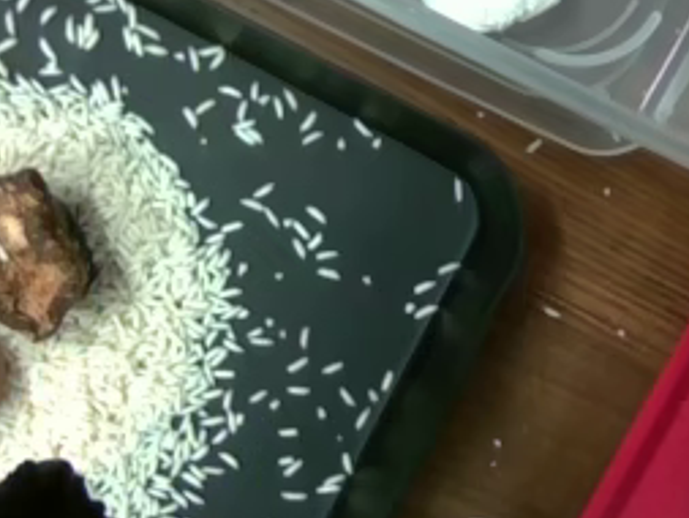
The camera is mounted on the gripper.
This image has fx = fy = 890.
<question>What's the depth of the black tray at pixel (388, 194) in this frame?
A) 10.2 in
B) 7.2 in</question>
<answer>A) 10.2 in</answer>
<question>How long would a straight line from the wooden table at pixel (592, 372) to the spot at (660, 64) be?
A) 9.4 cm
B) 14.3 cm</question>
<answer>A) 9.4 cm</answer>
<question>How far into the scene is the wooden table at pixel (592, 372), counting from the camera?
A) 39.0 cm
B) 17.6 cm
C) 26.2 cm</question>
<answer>C) 26.2 cm</answer>
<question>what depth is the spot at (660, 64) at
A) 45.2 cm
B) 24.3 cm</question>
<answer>B) 24.3 cm</answer>
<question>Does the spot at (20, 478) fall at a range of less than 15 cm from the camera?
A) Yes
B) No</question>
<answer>A) Yes</answer>
